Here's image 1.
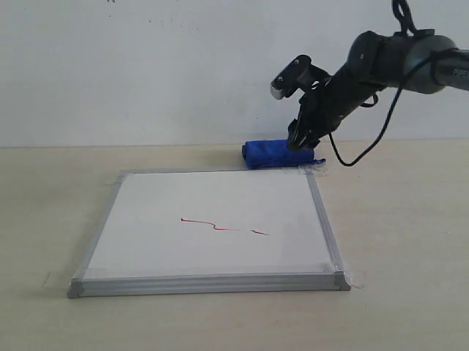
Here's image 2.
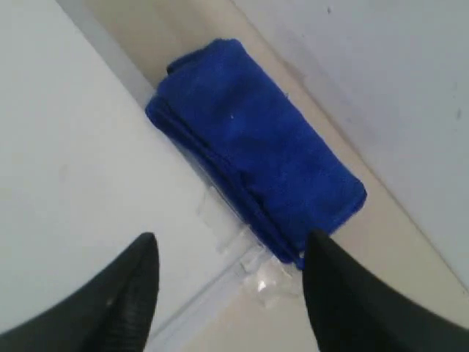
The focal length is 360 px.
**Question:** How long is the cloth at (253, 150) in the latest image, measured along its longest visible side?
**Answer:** It comes to about 143mm.

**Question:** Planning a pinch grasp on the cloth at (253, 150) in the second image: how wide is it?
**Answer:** Maybe 70mm.

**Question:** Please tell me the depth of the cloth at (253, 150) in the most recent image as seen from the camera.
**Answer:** That's 215mm.

